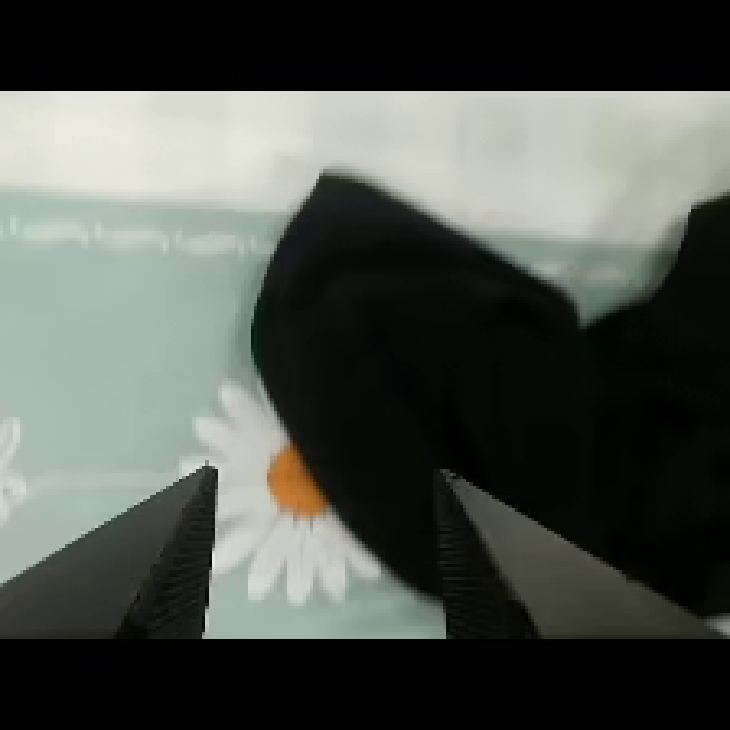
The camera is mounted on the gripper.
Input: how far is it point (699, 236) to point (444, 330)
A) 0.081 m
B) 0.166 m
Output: B) 0.166 m
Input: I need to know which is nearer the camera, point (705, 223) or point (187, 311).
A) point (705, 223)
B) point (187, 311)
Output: B) point (187, 311)
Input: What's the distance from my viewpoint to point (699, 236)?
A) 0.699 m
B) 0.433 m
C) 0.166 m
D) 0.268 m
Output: B) 0.433 m
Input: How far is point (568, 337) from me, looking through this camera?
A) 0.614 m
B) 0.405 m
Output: B) 0.405 m
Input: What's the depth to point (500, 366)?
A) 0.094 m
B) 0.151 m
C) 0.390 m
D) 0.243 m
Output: C) 0.390 m
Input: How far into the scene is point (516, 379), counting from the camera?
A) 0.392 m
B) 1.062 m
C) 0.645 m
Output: A) 0.392 m
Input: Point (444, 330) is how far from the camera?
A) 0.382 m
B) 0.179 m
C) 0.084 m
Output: A) 0.382 m
